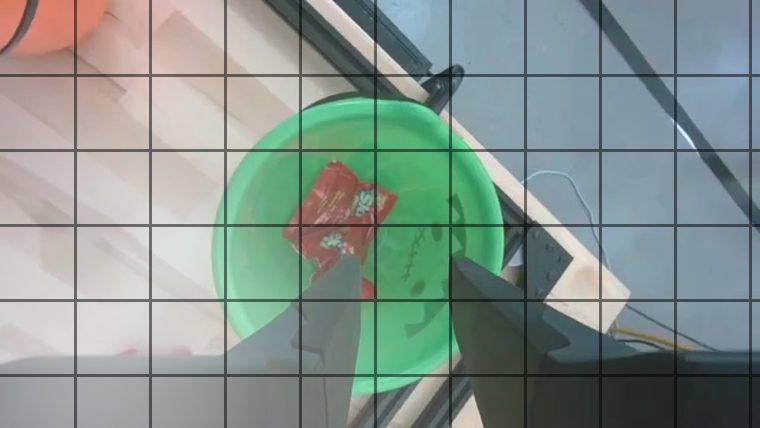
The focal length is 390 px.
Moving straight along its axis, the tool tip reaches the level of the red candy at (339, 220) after 206 millimetres.
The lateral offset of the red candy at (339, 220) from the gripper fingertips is 44 millimetres to the left.
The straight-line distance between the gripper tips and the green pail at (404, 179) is 201 millimetres.
